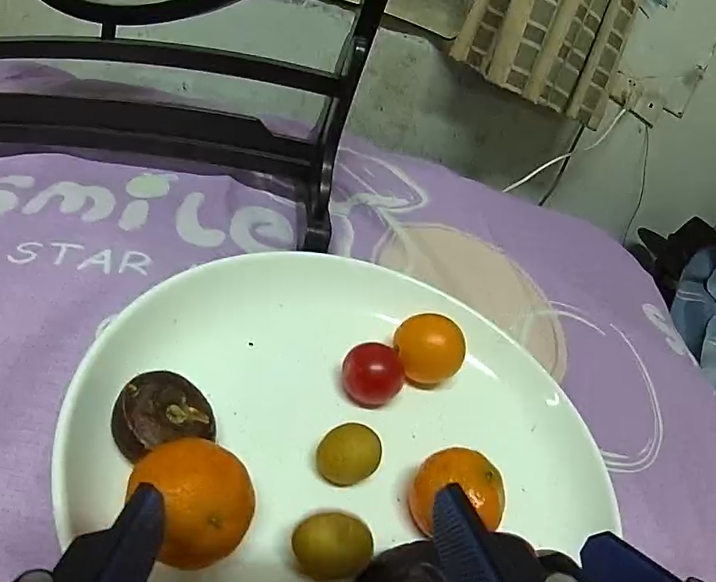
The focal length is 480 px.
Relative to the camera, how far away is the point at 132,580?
0.251ft

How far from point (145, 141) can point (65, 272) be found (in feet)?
0.441

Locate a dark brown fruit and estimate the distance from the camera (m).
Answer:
[162, 413], 0.161 m

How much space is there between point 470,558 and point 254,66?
0.311m

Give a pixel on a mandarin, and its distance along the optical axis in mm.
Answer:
(458, 468), 182 mm

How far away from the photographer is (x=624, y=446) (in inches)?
11.03

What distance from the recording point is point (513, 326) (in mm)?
330

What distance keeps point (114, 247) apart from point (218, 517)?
0.601 ft

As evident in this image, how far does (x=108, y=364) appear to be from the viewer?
0.560 feet

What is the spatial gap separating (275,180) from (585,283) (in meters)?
0.296

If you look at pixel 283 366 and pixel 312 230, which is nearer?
pixel 283 366

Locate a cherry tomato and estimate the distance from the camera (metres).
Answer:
(372, 375), 0.223 metres

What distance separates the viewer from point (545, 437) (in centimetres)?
24.8

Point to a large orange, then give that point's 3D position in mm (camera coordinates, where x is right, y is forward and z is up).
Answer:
[194,501], at (-48, 127, -62)

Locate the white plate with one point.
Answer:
[453,307]

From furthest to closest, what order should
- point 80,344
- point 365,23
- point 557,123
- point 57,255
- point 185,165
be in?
point 557,123
point 185,165
point 365,23
point 57,255
point 80,344

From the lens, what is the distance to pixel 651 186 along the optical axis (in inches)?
43.43

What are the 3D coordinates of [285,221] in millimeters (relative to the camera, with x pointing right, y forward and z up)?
(-51, 340, 50)

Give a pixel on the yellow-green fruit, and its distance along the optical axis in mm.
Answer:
[331,545], 144 mm

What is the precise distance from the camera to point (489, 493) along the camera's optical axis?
0.178 m

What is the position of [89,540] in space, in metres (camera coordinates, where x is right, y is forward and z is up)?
(-0.052, 0.074, -0.048)

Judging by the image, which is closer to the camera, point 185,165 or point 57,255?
point 57,255

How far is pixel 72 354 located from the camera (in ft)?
0.625
